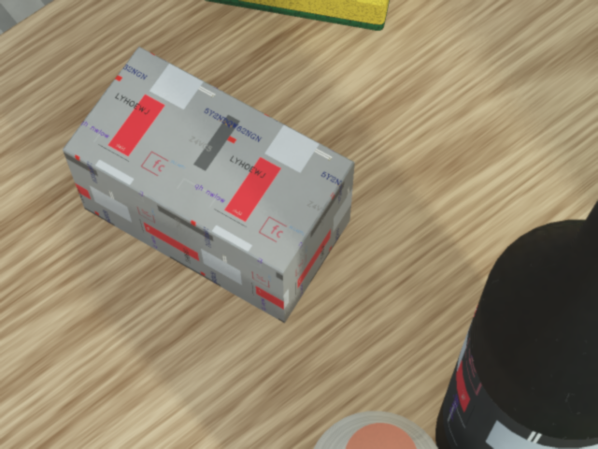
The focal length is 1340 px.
(1) How far away does the box at (211, 182) sit from the point where this was shot? I need it in inches.
Solution: 25.0
(2) Let me know whether pixel (593, 267) is farther from the camera than 40 inches.
Solution: no
(3) How far is pixel (259, 283) to the box at (211, 182)? I need it in inches.
Solution: 2.2
